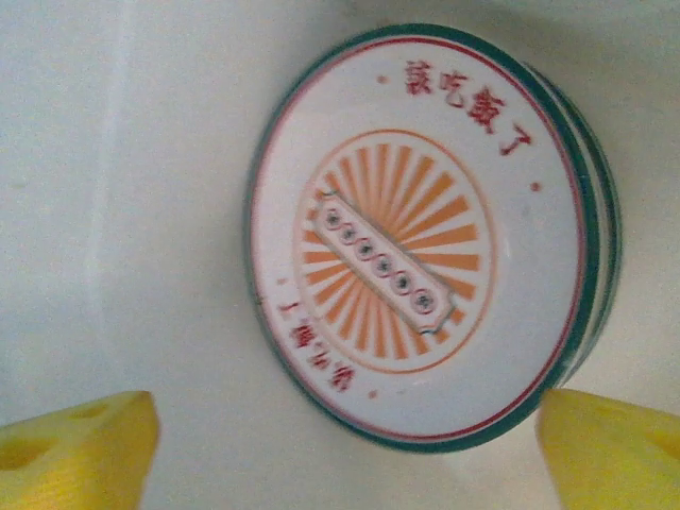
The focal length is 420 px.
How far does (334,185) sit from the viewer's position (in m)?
0.211

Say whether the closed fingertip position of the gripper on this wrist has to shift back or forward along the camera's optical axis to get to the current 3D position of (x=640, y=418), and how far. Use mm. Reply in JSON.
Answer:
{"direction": "back", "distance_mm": 19}

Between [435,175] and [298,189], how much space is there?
3.22 inches

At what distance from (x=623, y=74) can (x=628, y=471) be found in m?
0.156

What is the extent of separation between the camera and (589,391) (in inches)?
6.87

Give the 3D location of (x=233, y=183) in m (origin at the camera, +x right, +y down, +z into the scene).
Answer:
(-0.062, -0.043, 0.238)

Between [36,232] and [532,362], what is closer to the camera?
[532,362]

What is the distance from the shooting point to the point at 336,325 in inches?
8.49

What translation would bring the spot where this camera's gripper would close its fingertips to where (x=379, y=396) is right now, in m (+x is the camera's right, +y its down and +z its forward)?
(0.017, 0.030, 0.101)

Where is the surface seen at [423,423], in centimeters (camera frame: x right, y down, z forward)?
(3.5, 7.1, 17.8)

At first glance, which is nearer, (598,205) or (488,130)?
(598,205)

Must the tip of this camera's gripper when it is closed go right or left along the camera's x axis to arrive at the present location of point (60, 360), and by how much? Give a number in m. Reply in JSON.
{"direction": "left", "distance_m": 0.126}

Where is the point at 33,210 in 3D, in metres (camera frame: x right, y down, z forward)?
(-0.134, -0.021, 0.178)

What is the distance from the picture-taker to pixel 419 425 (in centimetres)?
17.9

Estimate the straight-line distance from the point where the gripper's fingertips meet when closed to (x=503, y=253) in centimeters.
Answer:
9.8

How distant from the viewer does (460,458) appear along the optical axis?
0.218 metres

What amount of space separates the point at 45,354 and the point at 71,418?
0.424ft

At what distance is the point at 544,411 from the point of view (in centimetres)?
9.2

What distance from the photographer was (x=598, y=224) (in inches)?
5.03

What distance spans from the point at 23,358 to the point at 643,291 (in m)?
0.255

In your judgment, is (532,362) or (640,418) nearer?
(640,418)

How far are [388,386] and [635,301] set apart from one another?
10.7cm

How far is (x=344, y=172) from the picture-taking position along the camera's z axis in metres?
0.206

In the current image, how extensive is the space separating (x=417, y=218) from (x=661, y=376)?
11.2 cm

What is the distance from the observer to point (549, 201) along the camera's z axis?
139 millimetres

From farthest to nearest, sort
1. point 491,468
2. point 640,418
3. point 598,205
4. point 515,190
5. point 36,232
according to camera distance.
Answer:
1. point 491,468
2. point 36,232
3. point 515,190
4. point 598,205
5. point 640,418

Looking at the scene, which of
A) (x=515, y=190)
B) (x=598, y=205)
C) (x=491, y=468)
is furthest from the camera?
(x=491, y=468)
